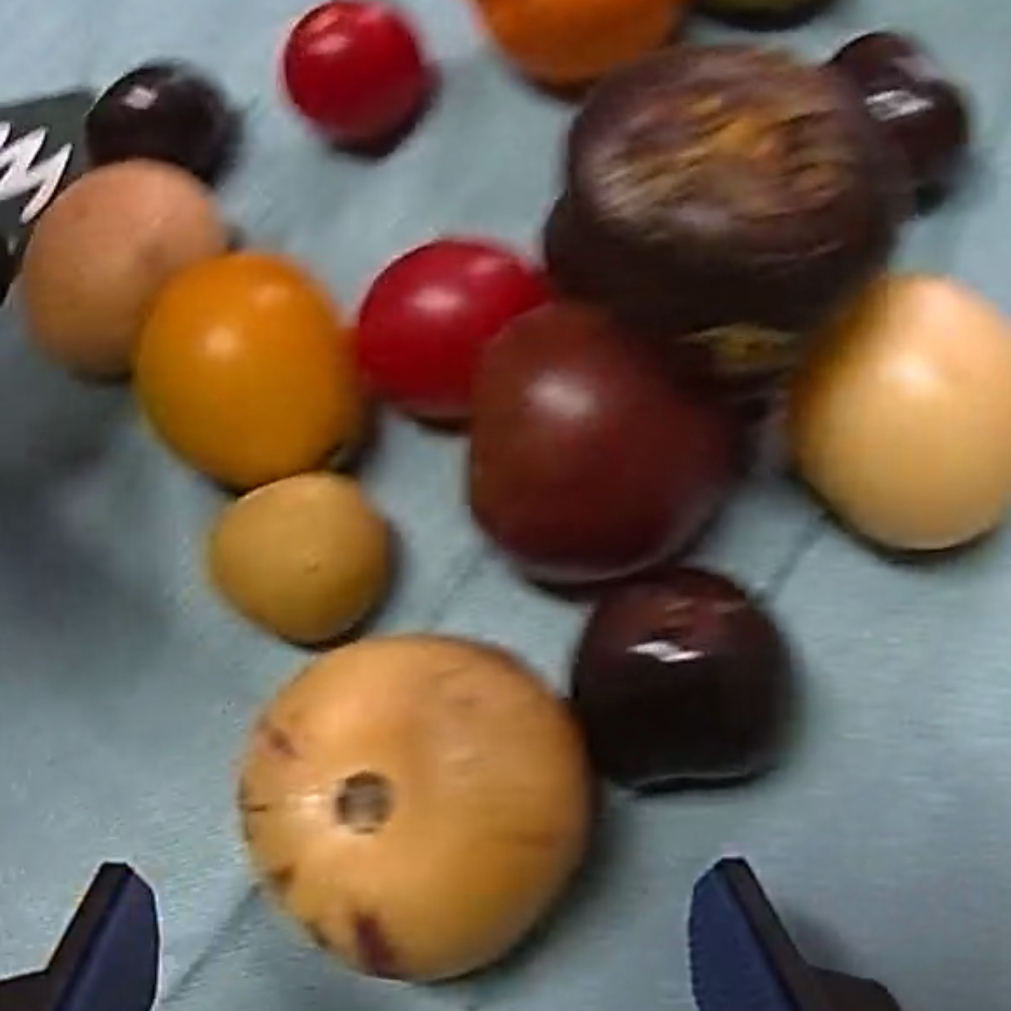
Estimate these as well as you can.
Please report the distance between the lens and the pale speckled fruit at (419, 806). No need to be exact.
Approx. 126 mm.
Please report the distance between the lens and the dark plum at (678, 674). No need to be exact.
Approx. 129 mm.
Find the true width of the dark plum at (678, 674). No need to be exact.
Approx. 29 mm.
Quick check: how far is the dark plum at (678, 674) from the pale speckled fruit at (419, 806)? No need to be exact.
Approx. 36 mm.
